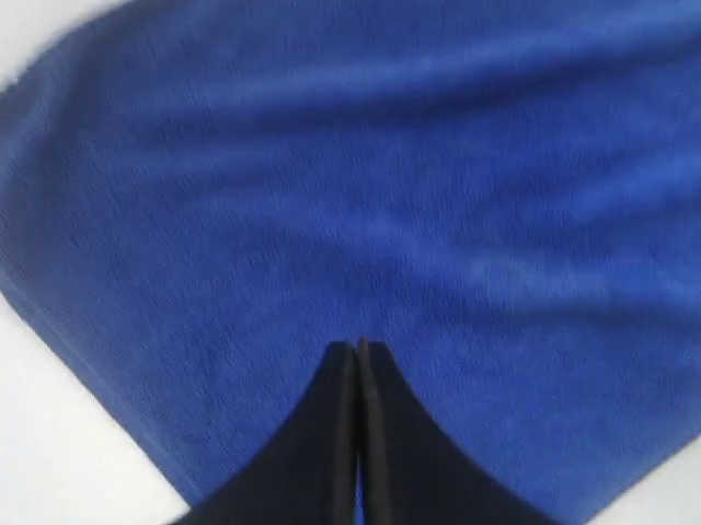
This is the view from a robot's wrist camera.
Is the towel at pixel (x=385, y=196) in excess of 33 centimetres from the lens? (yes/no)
No.
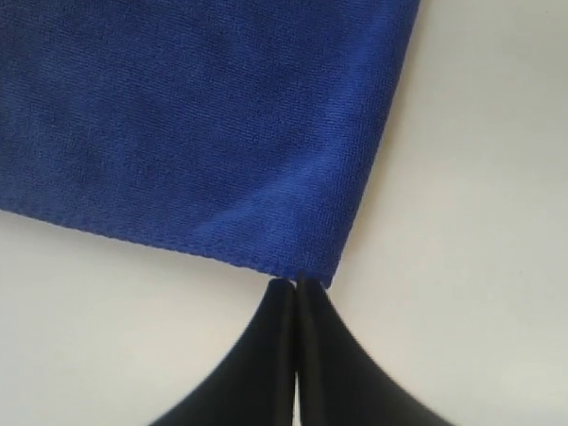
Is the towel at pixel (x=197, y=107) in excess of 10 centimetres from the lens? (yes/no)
Yes.
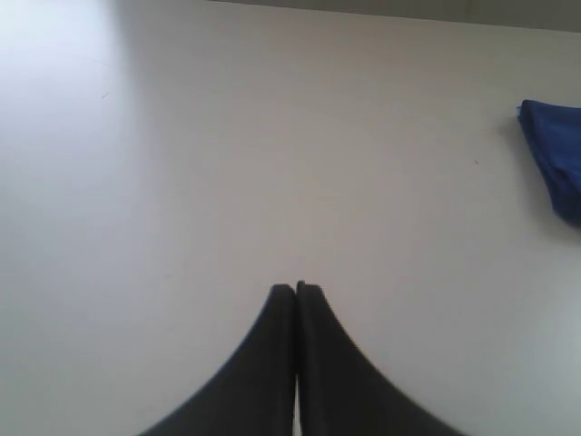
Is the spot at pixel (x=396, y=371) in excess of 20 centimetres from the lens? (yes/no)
Yes.
